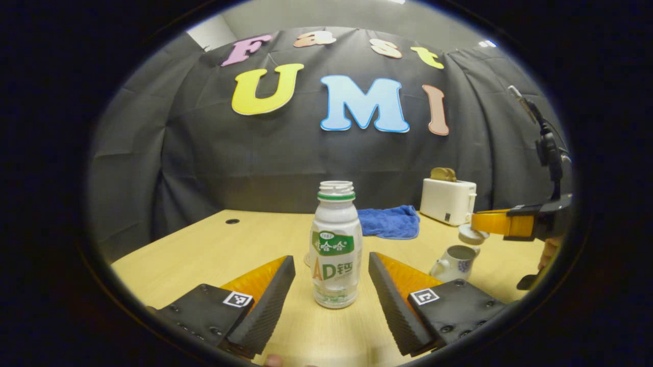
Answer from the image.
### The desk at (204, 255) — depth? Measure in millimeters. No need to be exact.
304

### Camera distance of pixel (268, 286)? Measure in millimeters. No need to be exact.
88

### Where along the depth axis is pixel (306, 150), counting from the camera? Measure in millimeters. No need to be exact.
680

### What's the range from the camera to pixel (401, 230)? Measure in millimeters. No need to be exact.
482

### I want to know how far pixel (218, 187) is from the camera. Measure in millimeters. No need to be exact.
704

